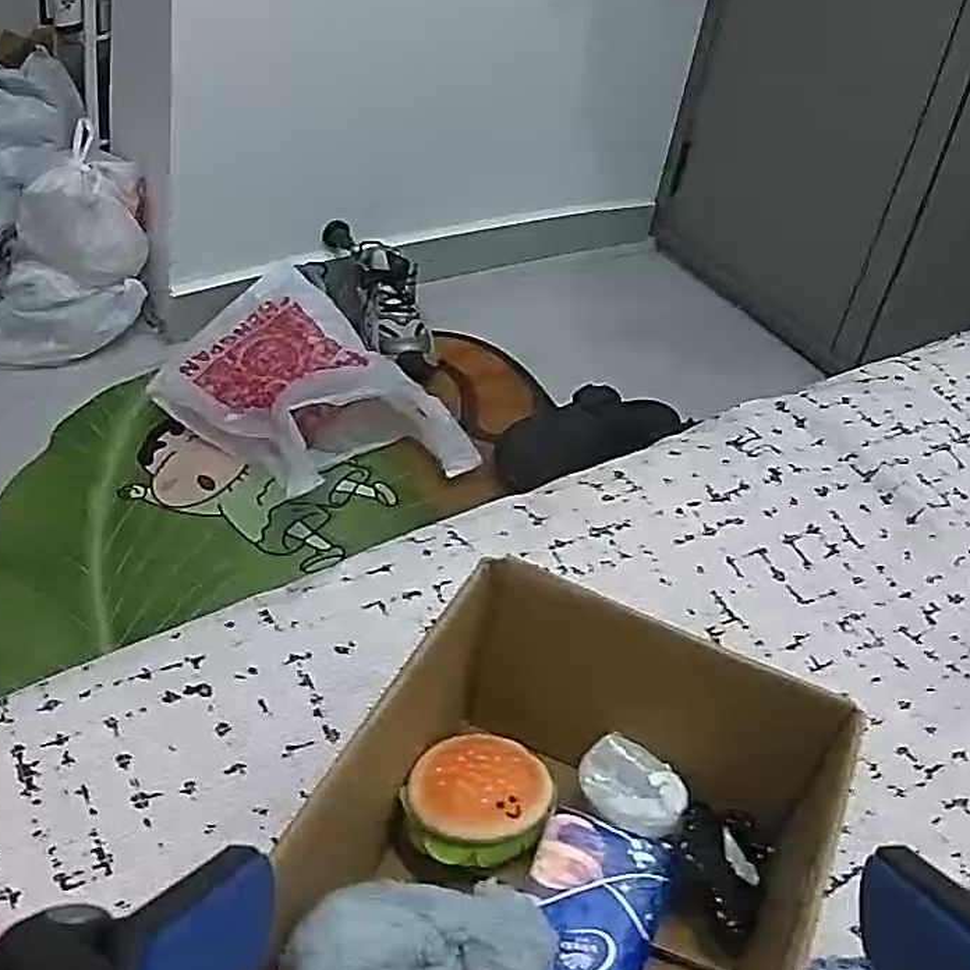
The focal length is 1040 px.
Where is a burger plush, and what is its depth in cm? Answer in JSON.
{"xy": [477, 783], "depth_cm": 37.5}
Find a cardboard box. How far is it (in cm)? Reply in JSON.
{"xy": [763, 680], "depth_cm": 37.2}
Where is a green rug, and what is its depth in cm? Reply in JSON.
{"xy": [121, 534], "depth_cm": 107.6}
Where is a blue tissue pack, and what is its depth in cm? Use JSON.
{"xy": [602, 896], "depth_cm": 36.2}
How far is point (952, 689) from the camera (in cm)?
50.4
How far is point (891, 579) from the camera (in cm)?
55.8
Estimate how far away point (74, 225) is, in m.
1.163
